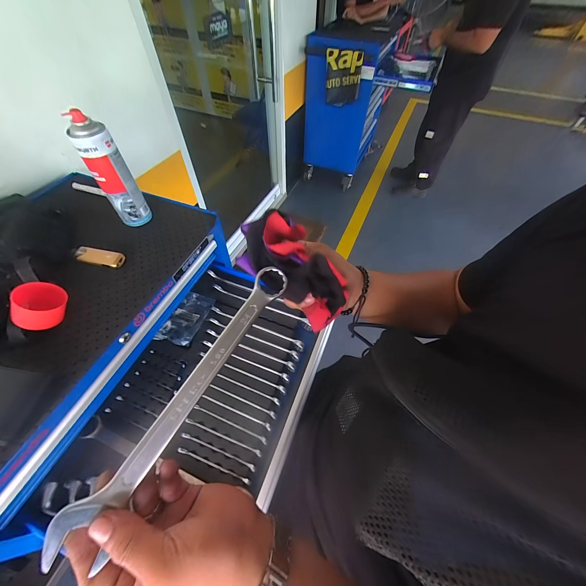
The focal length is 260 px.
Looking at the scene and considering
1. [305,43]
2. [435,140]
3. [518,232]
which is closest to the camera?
[518,232]

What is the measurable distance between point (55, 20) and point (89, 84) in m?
0.159

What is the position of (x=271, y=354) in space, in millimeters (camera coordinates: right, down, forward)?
(-50, 141, 587)

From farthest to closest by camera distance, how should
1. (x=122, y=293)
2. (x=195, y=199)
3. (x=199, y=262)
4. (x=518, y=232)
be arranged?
(x=195, y=199) → (x=199, y=262) → (x=122, y=293) → (x=518, y=232)

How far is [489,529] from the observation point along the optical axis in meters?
0.133

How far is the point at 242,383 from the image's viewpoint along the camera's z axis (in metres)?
0.551

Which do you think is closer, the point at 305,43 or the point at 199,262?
the point at 199,262

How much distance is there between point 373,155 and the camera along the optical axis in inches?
96.84

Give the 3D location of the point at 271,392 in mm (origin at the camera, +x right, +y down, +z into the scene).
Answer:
(-45, 210, 541)

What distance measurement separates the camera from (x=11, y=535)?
381 mm

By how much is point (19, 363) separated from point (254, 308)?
0.396 meters

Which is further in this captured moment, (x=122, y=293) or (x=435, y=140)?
(x=435, y=140)

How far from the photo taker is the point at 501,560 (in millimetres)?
126

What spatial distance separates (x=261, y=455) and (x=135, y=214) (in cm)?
56.9

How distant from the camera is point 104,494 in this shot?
189 millimetres

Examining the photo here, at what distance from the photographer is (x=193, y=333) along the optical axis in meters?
0.607

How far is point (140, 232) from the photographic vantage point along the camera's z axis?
584mm

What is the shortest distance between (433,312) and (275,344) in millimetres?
344

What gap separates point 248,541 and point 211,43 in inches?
63.89

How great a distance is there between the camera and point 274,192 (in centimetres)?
200.1

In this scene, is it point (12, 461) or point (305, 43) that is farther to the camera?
point (305, 43)

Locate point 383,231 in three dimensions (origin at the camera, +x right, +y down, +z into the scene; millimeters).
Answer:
(818, -554, 2311)

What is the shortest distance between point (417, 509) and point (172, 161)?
1246mm
